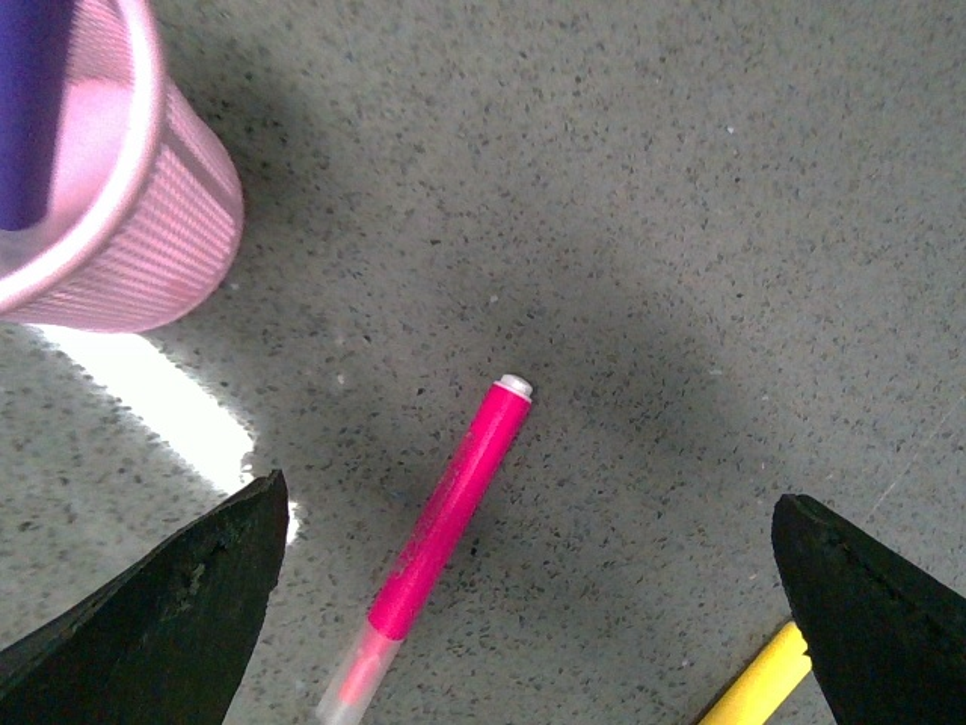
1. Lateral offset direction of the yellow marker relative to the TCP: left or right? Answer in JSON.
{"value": "right"}
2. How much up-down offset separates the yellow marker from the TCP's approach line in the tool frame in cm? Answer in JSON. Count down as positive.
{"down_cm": 14.4}
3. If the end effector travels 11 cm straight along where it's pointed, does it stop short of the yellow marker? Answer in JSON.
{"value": false}
